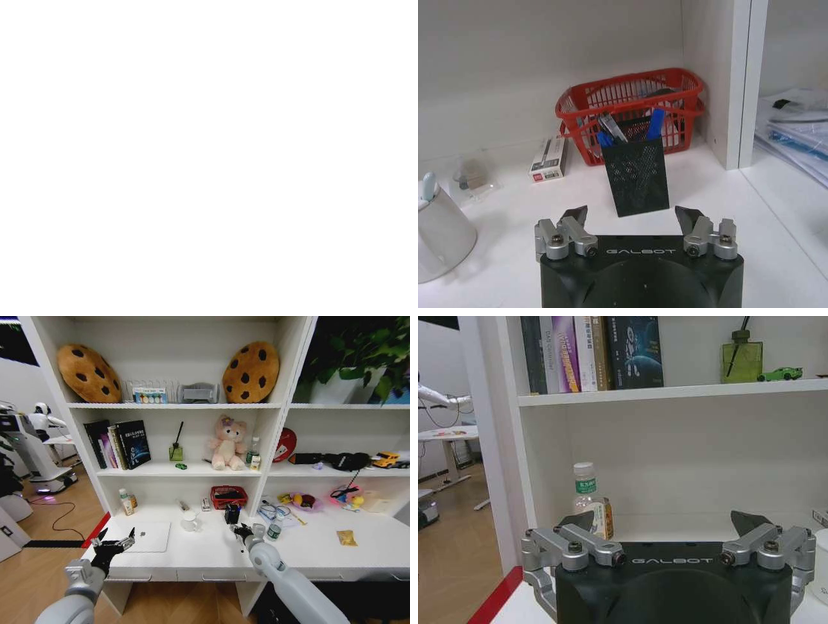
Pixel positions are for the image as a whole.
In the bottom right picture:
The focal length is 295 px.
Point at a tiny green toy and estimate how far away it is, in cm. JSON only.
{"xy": [780, 374], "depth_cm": 48.7}
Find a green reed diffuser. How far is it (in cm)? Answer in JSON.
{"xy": [742, 356], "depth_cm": 64.0}
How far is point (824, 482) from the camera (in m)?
0.723
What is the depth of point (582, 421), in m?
0.734
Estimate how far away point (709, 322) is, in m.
0.662
